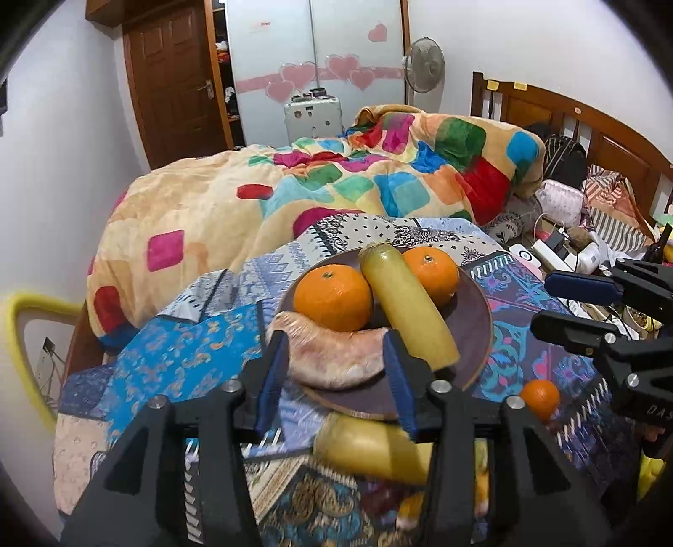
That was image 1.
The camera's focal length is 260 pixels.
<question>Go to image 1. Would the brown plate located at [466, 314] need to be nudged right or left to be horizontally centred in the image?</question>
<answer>Left</answer>
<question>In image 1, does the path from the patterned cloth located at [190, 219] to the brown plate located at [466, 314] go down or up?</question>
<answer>Down</answer>
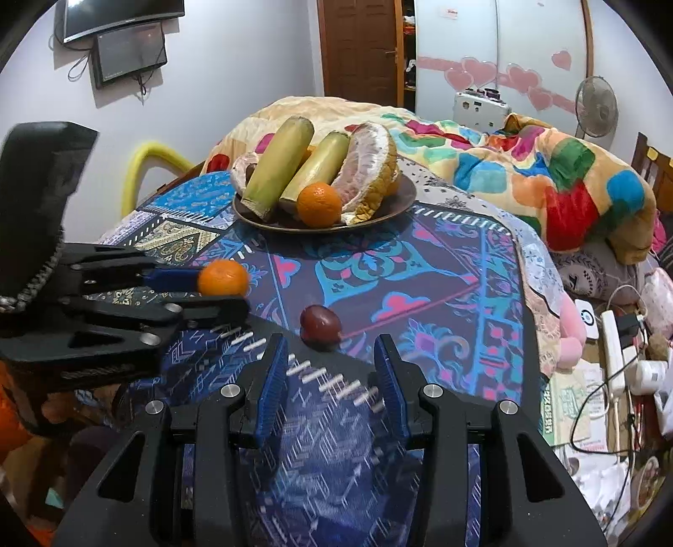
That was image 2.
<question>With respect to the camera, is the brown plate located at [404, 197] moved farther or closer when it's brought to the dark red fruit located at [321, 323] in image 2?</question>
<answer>Closer</answer>
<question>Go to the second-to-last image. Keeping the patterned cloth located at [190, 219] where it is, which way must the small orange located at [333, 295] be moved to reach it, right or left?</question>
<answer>Left</answer>
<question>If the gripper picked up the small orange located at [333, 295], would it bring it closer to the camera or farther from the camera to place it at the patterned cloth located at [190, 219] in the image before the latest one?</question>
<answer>Farther</answer>
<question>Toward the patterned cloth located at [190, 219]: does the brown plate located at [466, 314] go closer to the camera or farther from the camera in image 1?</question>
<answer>Farther</answer>
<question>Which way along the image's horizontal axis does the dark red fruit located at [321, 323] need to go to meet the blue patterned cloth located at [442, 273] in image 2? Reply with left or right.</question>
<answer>Right</answer>
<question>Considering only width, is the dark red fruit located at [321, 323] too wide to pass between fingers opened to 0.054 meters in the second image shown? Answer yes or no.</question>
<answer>No</answer>
